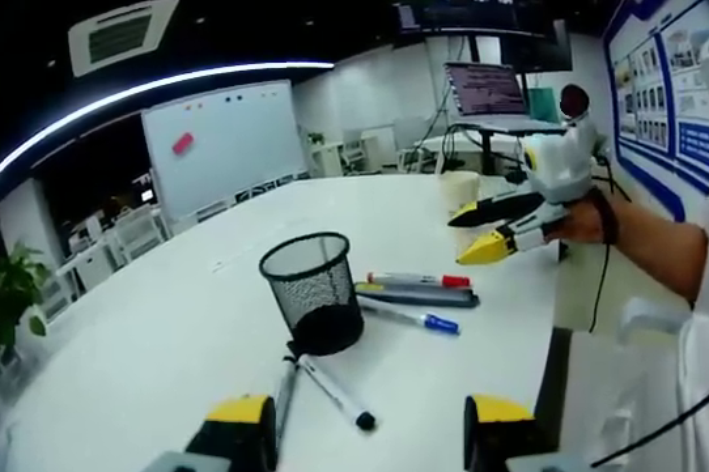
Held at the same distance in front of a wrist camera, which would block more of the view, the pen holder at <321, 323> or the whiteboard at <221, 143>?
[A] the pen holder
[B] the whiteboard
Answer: [B]
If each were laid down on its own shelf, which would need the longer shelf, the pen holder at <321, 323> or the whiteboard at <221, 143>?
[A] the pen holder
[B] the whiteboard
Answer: [B]
